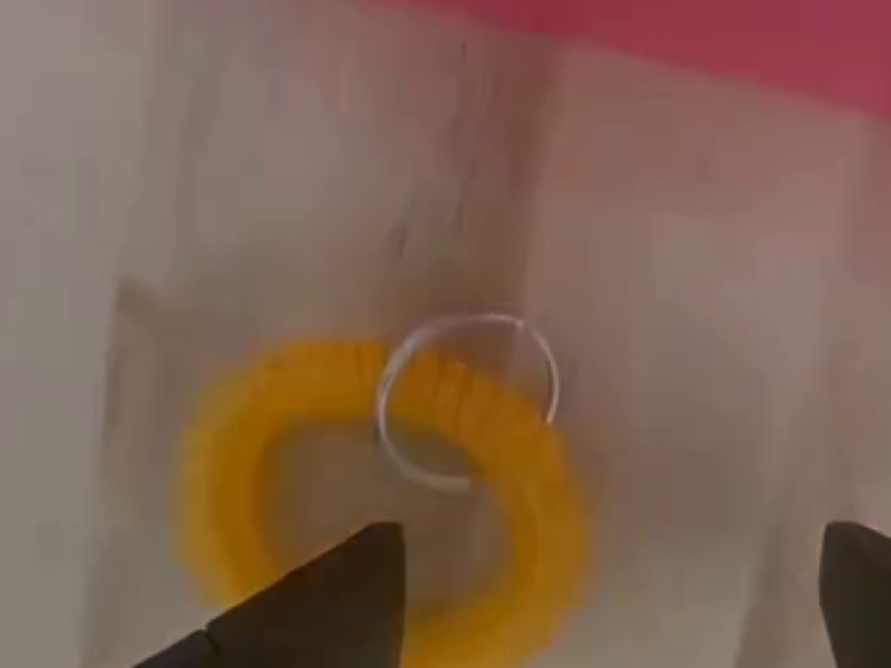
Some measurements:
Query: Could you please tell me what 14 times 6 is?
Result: 14 times 6 is 84.
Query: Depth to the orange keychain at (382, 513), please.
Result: 10.8 cm
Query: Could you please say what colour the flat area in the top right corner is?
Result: It is a pinkish red.
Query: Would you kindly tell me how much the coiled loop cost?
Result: I'm sorry, but I can't tell its price from the photo.
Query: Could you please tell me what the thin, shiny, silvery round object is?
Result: It appears to be a thin metal ring, like a key ring.
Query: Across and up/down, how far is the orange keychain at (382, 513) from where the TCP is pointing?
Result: 3.1 cm to the left, then 0.6 cm up
